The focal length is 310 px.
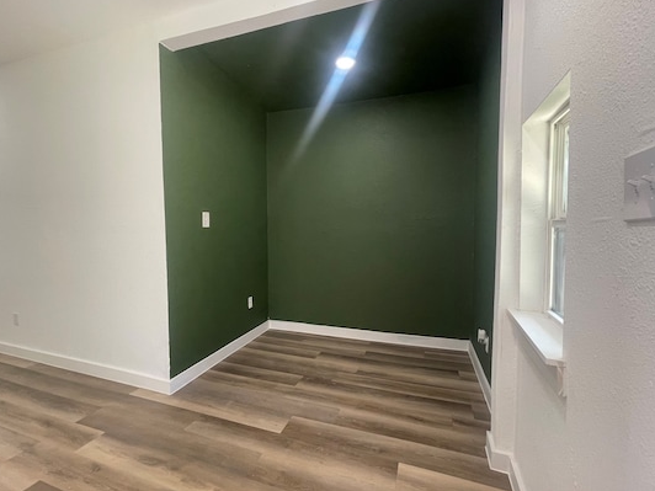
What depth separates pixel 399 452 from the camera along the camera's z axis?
5.51ft

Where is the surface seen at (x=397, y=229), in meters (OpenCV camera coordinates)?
(0.68, -0.16, 3.14)

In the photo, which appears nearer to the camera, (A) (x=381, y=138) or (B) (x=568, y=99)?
(B) (x=568, y=99)

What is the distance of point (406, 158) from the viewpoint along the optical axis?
306 cm

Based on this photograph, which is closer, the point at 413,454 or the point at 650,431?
the point at 650,431

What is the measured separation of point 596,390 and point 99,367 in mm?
3050

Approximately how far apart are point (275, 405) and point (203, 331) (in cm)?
89

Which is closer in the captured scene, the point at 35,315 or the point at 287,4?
the point at 287,4

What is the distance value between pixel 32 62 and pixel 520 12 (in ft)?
11.5

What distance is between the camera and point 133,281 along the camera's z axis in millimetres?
2229

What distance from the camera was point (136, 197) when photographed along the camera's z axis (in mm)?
2157

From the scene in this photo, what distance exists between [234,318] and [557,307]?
2.47 metres

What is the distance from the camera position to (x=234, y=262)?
9.51 ft

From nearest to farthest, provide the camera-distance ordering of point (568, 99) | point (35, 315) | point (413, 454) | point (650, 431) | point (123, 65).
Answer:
point (650, 431), point (568, 99), point (413, 454), point (123, 65), point (35, 315)

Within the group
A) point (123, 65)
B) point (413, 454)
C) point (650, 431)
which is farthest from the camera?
point (123, 65)

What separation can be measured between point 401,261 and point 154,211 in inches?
89.7

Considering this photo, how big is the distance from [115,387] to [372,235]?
8.50 feet

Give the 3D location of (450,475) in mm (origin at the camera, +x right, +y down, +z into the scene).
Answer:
(576, 1103, 1535)

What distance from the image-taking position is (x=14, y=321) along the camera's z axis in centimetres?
268

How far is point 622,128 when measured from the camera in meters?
0.69

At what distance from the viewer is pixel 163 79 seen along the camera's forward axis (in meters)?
2.04

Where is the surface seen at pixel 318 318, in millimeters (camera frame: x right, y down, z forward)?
(-124, 809, 3432)

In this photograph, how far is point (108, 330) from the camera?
7.68ft
